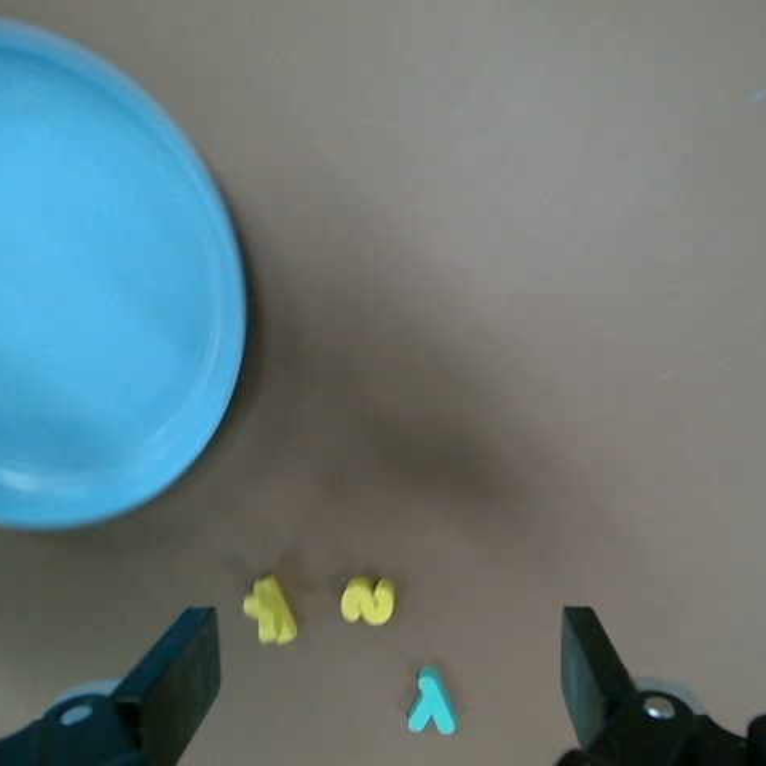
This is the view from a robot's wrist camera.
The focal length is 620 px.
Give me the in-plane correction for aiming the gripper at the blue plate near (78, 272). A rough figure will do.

Left by 6 in / up by 4 in

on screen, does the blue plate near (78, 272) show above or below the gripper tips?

Above

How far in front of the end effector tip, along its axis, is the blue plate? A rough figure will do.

Around 4 in

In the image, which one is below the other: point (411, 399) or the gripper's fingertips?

The gripper's fingertips

